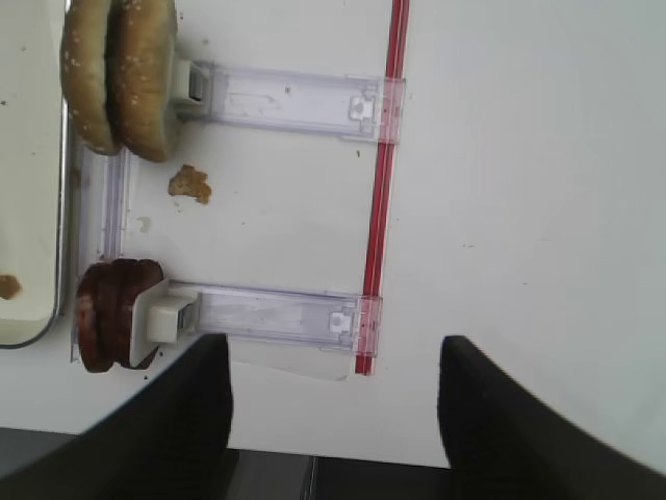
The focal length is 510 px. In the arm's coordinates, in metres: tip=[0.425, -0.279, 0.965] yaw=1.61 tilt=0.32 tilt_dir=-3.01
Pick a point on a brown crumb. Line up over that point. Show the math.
Brown crumb: pixel (188, 182)
Spot straight below the gripper: (343, 266)
Error right in the picture ≈ -0.095 m
Error up in the picture ≈ 0.053 m
Picture right, in the arm's axes = (cos(yaw), sin(yaw)) = (cos(1.61), sin(1.61)) = (-0.039, 0.999)
Picture up, in the arm's axes = (-sin(yaw), cos(yaw)) = (-0.999, -0.039)
Move = error right × picture right + error up × picture up = -0.095 × (-0.039, 0.999) + 0.053 × (-0.999, -0.039) = (-0.049, -0.097) m
Goal = tip + move = (0.425, -0.279) + (-0.049, -0.097) = (0.376, -0.376) m
Distance to move = √((-0.049)² + (-0.097)²) = 0.109 m
Already lined up (within 0.02 m)? 0.109 ≥ 0.02, so no
